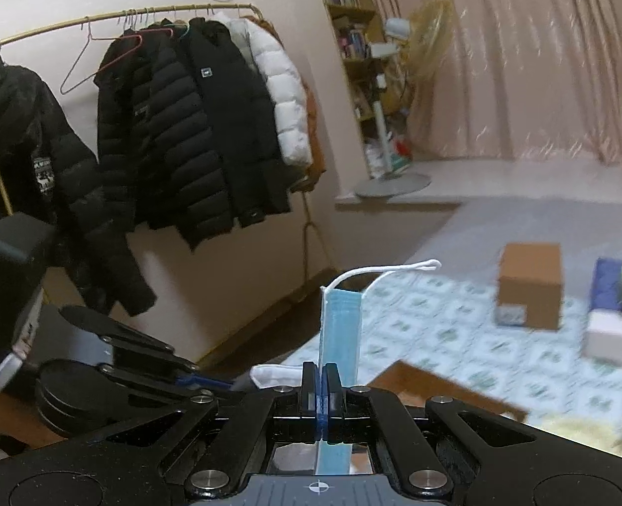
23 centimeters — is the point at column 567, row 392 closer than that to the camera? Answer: No.
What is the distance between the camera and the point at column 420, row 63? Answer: I'd say 152.9 centimeters.
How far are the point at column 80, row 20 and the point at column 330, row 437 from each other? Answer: It's about 134.7 centimeters.
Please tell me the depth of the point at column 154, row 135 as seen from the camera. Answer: Looks like 96.0 centimeters.
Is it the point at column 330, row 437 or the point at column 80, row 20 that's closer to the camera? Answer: The point at column 330, row 437 is in front.
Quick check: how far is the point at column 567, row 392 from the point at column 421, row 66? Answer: ~156.7 centimeters
